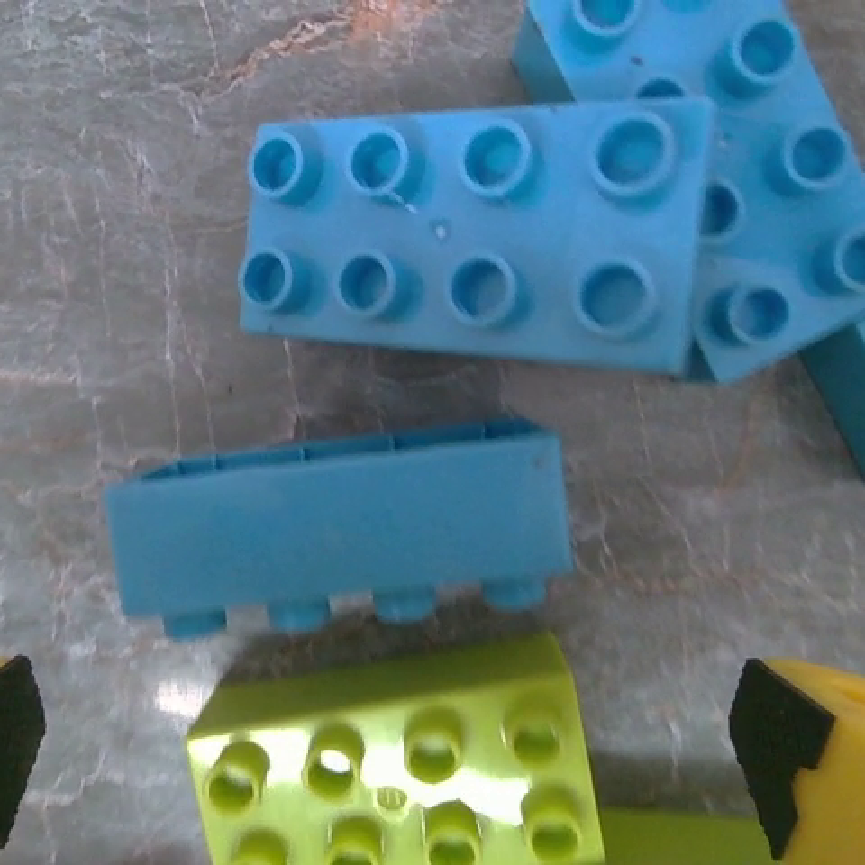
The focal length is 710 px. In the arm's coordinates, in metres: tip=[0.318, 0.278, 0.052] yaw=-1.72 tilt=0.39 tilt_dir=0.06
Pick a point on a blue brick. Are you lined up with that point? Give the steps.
Blue brick: pixel (339, 532)
Going straight down, the gripper lands at: (401, 605)
Gap right in the picture: about -0.006 m
Gap up in the picture: about 0.020 m
Picture right, in the arm's axes = (cos(yaw), sin(yaw)) = (cos(-1.72), sin(-1.72)) = (-0.149, -0.989)
Picture up, in the arm's axes = (-sin(yaw), cos(yaw)) = (0.989, -0.149)
Move = gap right * picture right + gap up * picture up = -0.006 * (-0.149, -0.989) + 0.020 * (0.989, -0.149) = (0.021, 0.003) m
Target = tip + move = (0.318, 0.278) + (0.021, 0.003) = (0.339, 0.281) m
Length of the move = sqrt(0.021^2 + 0.003^2) = 0.021 m
Lined up (within 0.02 m)? 0.021 >= 0.02, so no
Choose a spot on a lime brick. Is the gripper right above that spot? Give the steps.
Lime brick: pixel (393, 766)
Going straight down, the gripper lands at: (401, 605)
Gap right in the picture: about 0.000 m
Gap up in the picture: about -0.020 m
Picture right, in the arm's axes = (cos(yaw), sin(yaw)) = (cos(-1.72), sin(-1.72)) = (-0.149, -0.989)
Picture up, in the arm's axes = (-sin(yaw), cos(yaw)) = (0.989, -0.149)
Move = gap right * picture right + gap up * picture up = 0.000 * (-0.149, -0.989) + (-0.020) * (0.989, -0.149) = (-0.020, 0.003) m
Target = tip + move = (0.318, 0.278) + (-0.020, 0.003) = (0.298, 0.281) m
Length of the move = sqrt((-0.020)^2 + 0.003^2) = 0.02022 m
Lined up (within 0.02 m)? 0.02022 >= 0.02, so no
